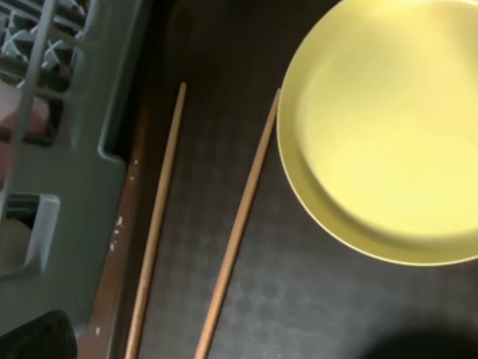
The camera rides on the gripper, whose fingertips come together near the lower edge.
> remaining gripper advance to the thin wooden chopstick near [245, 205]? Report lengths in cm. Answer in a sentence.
The forward distance from the fingertips along the gripper's pointing direction to the thin wooden chopstick near [245, 205] is 22 cm.
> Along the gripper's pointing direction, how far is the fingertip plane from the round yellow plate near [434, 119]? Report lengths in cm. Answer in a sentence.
Moving straight along its axis, the tool tip reaches the level of the round yellow plate near [434, 119] after 21 cm.
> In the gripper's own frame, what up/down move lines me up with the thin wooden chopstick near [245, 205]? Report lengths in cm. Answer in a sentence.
The gripper's vertical error to the thin wooden chopstick near [245, 205], expressed in its own frame, is 7 cm down.
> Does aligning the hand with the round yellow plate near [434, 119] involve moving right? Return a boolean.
true
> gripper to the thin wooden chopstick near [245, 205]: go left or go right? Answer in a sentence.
Relative to the gripper, the thin wooden chopstick near [245, 205] is on the left.
